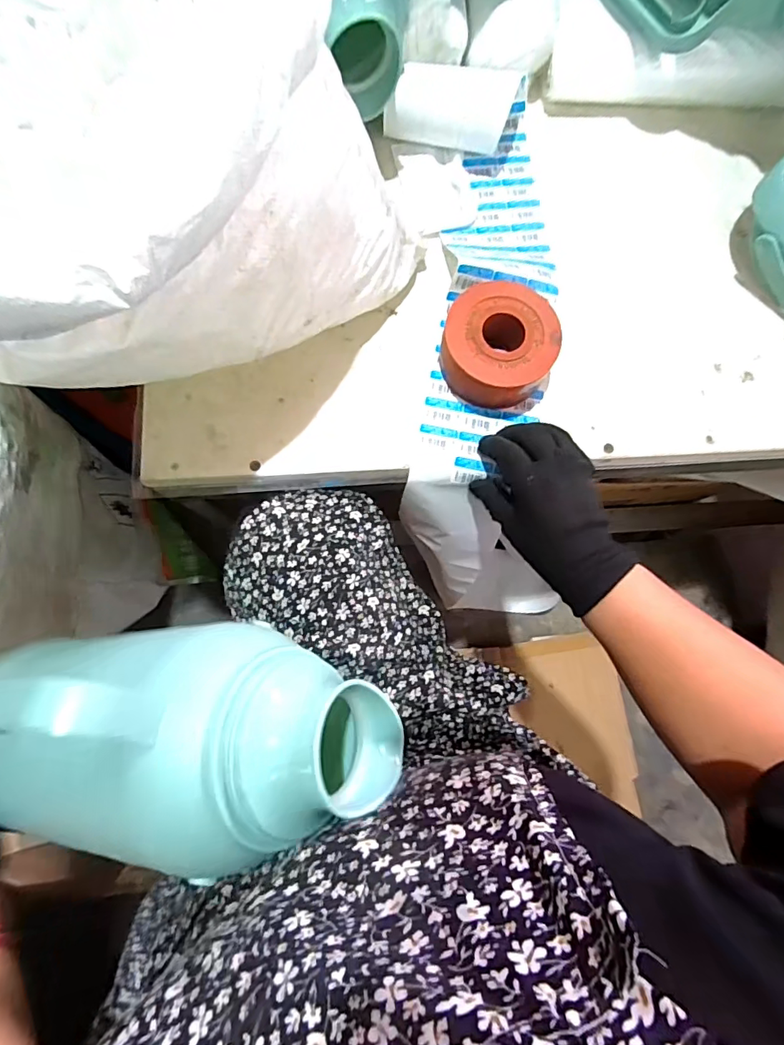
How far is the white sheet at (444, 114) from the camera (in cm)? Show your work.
Edge pixels: (388, 101), (508, 117)
Physical span ≈ 11.8 cm
Apparent span = √((508 - 388)² + (117 - 101)²) = 121 px
Focal length ≈ 500 px
Depth = focal length · physical span / apparent span = 500 · 11.8 / 121 = 48.8 cm
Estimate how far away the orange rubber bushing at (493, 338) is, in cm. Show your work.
Edge pixels: (500, 280), (500, 410)
Physical span ≈ 11.6 cm
Apparent span = 410 - 280 = 130 px
Depth = focal length · physical span / apparent span = 500 · 11.6 / 130 = 44.6 cm
